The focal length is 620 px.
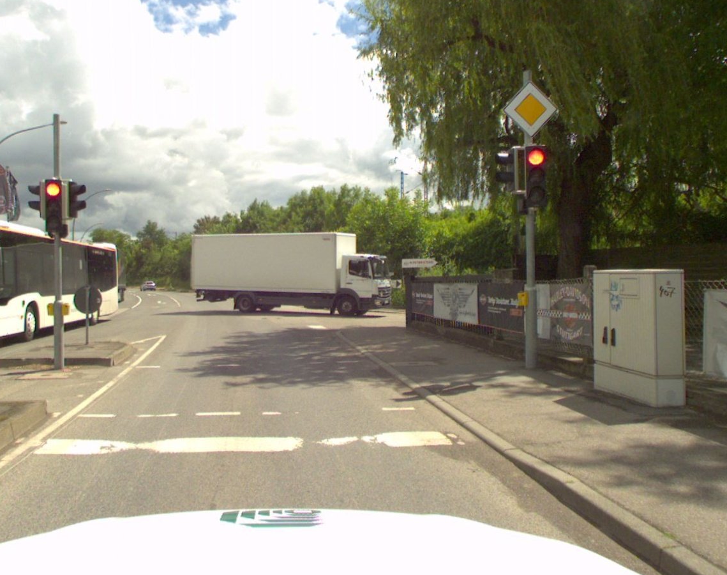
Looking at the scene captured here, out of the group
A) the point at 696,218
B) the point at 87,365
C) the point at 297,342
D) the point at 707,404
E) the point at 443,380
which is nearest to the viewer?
the point at 707,404

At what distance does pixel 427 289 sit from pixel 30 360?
374 inches

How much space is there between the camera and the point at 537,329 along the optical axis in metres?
9.99

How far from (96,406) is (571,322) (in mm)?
6358

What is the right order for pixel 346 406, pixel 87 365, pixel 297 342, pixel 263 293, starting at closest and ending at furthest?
1. pixel 346 406
2. pixel 87 365
3. pixel 297 342
4. pixel 263 293

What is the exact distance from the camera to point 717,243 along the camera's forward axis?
1871 cm

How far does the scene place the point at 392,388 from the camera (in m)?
8.50

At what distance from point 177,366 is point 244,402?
11.5 feet

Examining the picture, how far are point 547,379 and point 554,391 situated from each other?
35.2 inches

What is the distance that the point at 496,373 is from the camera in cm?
906

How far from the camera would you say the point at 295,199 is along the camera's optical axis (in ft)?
165

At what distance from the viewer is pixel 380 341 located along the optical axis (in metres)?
13.8

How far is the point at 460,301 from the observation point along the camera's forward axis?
1357cm

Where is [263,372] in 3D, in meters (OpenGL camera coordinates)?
(-1.65, -1.33, -9.65)

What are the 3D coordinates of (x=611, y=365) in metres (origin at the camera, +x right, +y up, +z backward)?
(2.66, -0.86, -7.48)

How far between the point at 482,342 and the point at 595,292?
184 inches

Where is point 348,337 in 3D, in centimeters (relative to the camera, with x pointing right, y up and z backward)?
(-47, -115, -1481)

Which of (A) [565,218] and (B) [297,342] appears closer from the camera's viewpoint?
(B) [297,342]

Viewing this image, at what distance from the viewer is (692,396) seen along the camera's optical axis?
6780 mm

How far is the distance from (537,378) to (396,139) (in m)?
9.11

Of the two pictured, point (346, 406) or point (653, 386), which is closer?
point (653, 386)

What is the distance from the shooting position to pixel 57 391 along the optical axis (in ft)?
25.8

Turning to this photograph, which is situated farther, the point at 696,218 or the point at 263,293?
the point at 263,293
